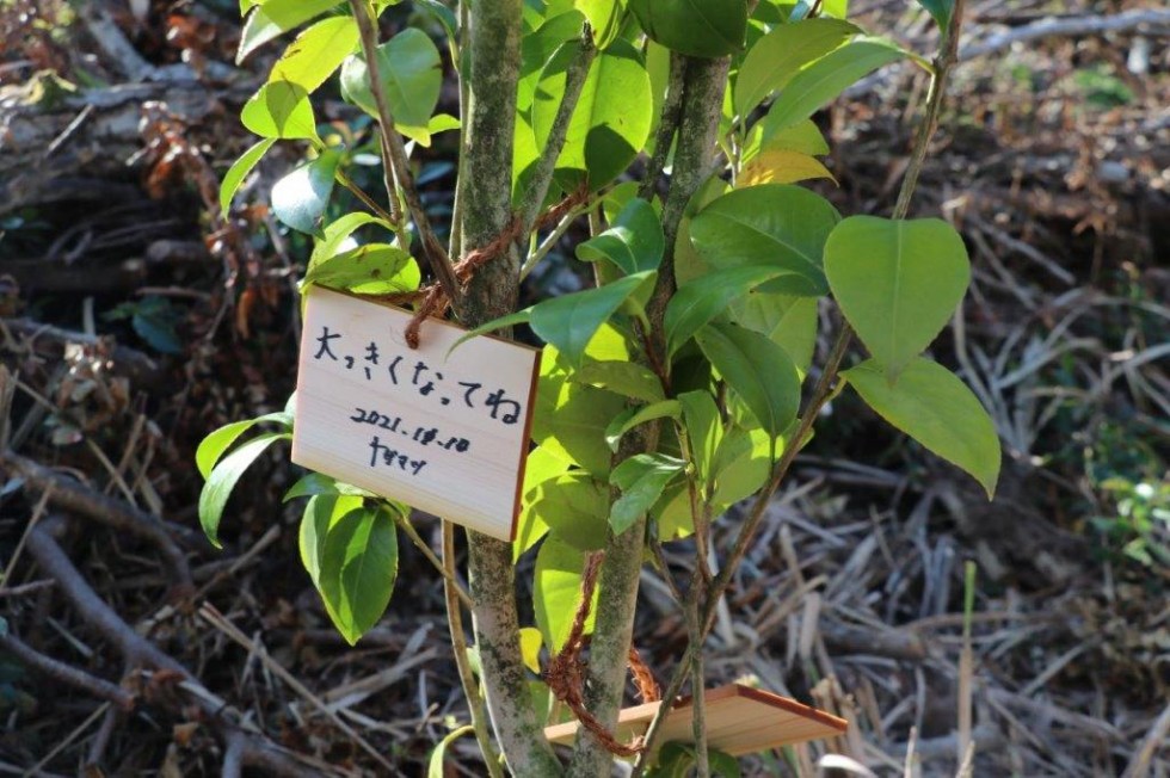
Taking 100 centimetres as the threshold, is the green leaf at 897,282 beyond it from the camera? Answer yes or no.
no

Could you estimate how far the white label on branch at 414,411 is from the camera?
98.8 centimetres

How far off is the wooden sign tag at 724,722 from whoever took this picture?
110.5 centimetres

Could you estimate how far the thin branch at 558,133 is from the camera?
98.9 centimetres

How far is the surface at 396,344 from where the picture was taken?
98.3 centimetres

